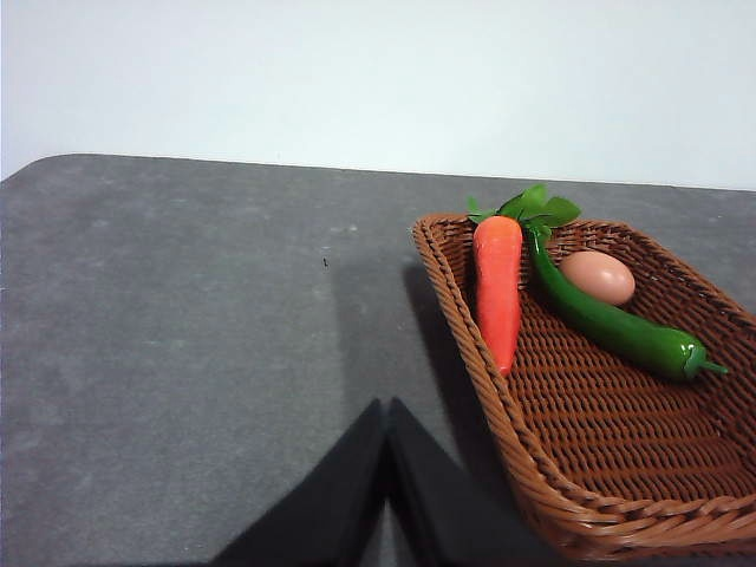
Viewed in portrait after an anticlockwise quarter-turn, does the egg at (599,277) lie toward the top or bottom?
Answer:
top
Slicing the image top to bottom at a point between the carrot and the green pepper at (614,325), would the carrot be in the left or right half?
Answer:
left
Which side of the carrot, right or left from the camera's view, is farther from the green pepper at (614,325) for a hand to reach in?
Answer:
left
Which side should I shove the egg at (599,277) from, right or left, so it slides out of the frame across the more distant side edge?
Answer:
right
